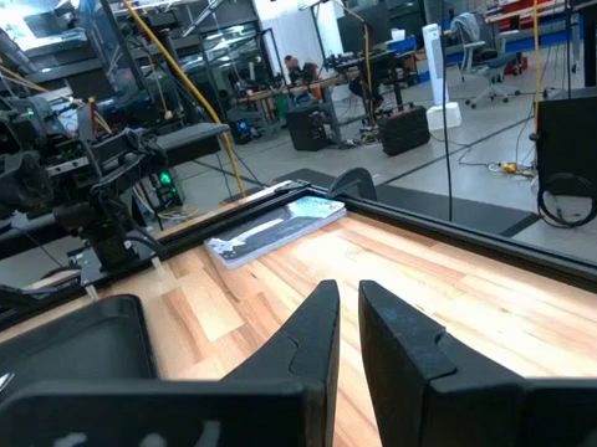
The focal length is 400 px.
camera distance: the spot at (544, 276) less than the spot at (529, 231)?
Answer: yep
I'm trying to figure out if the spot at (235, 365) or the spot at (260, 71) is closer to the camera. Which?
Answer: the spot at (235, 365)
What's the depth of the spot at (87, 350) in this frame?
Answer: 49.5 centimeters
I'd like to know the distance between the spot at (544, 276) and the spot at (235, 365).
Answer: 31.8 centimeters
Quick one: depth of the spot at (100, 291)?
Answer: 65.1 centimeters
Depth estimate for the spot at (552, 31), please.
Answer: 465.6 centimeters
